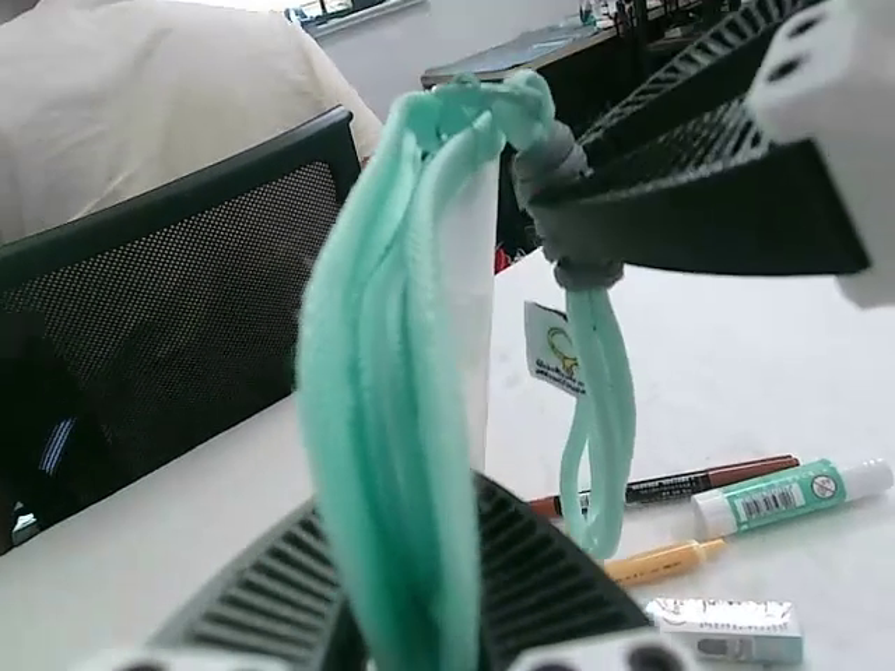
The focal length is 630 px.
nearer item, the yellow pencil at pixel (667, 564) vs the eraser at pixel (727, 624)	eraser
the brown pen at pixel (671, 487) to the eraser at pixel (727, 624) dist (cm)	7.7
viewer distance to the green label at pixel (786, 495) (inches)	10.6
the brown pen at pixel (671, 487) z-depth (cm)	30.2
